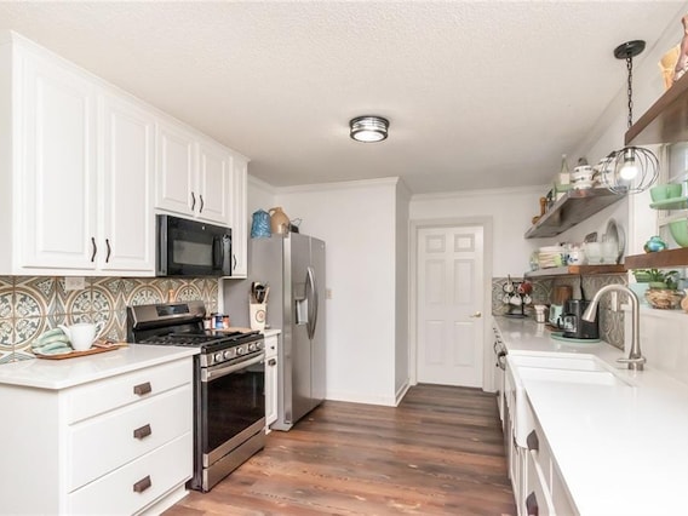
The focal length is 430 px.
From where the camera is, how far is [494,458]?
3046mm

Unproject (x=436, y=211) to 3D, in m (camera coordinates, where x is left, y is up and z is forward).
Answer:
(-1.09, 0.55, 5.12)

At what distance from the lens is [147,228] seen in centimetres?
251

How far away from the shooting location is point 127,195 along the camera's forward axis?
2.37 metres

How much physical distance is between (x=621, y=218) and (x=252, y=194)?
312cm

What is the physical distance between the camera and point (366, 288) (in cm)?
442

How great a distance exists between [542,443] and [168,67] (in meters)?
2.18

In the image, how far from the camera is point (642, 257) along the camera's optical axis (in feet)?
4.54

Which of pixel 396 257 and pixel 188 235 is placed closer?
pixel 188 235

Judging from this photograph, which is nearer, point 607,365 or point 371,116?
point 607,365

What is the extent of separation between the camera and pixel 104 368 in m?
1.94

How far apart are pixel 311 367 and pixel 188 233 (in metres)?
1.90

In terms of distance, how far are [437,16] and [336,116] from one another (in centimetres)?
109

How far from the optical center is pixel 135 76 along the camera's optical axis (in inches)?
83.9

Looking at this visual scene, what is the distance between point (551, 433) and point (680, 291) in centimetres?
123

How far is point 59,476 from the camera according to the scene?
1.71 m

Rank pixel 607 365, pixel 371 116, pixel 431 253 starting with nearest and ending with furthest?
pixel 607 365
pixel 371 116
pixel 431 253

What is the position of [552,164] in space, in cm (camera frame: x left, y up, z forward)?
(-183, 82, 383)

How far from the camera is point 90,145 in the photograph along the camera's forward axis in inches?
83.8

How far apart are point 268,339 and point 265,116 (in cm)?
175

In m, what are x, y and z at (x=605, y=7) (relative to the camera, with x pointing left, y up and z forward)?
(-0.96, 0.92, 1.61)

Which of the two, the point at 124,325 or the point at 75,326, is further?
the point at 124,325

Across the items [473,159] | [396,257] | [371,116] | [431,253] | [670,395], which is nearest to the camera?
[670,395]
